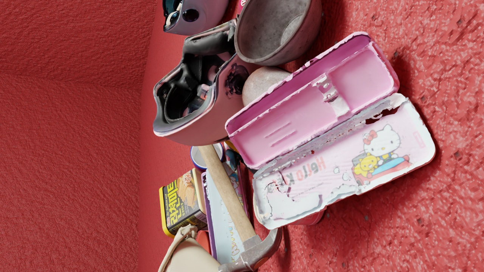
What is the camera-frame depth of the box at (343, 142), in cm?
38.1
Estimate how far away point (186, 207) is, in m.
0.737
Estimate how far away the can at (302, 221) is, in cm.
46.1
